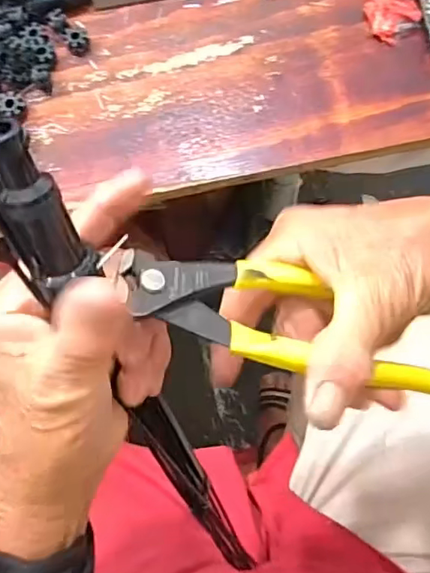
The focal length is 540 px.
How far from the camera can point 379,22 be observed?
39.4 cm

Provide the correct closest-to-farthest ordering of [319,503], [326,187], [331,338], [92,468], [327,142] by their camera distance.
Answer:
1. [331,338]
2. [92,468]
3. [327,142]
4. [319,503]
5. [326,187]

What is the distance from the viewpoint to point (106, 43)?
0.40m

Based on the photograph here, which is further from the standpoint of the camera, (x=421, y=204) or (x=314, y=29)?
(x=314, y=29)

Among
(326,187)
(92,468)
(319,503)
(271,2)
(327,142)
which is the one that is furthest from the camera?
(326,187)

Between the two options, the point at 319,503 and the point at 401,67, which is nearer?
the point at 401,67

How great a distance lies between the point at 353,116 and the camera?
1.232 feet

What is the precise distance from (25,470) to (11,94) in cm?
27.0

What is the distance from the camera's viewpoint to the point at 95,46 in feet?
1.32

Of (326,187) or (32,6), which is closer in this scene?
(32,6)

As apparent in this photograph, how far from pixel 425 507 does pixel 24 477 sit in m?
0.32

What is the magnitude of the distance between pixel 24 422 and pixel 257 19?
339 millimetres

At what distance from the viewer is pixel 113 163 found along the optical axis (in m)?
0.37

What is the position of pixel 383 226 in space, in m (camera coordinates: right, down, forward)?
(0.076, -0.027, 0.237)

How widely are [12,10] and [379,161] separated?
31.7 centimetres

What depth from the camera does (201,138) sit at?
376 millimetres

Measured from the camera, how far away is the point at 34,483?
0.23 meters

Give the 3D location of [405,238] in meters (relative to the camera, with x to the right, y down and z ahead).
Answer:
(0.084, -0.021, 0.230)

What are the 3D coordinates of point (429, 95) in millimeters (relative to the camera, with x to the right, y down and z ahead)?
(160, -142, 380)

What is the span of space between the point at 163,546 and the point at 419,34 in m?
0.47

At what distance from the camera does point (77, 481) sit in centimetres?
24.5

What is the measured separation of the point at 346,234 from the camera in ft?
0.79

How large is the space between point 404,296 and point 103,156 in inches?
9.45
